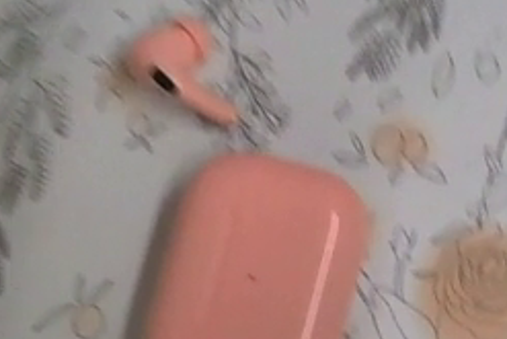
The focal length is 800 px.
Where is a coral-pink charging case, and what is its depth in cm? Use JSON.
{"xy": [267, 235], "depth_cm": 18.1}
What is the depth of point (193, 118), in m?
0.207
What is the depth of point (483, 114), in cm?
20.1
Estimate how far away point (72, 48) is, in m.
0.213
